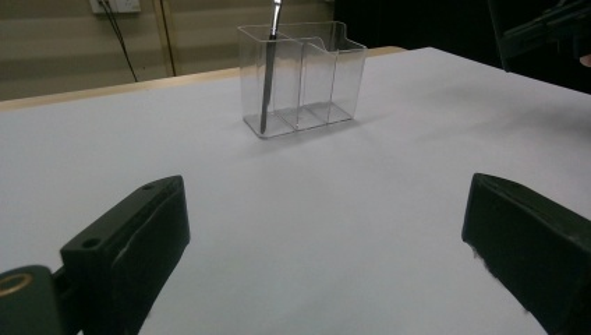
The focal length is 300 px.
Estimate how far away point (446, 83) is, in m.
0.495
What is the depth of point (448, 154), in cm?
32.0
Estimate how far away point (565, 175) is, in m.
0.300
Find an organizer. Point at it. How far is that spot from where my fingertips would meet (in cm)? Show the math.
Where the fingertips would meet: at (321, 187), depth ~ 11.4 cm
Organizer: at (318, 59), depth ~ 29.8 cm
Ahead = object depth - fingertip depth = 29.8 - 11.4 = 18.4 cm
Right of the fingertips ~ 1.2 cm
Down from the fingertips ~ -11.4 cm
Straight-line distance = sqrt(ahead**2 + right**2 + down**2) = sqrt(18.4**2 + 1.2**2 + (-11.4)**2) = 21.7 cm
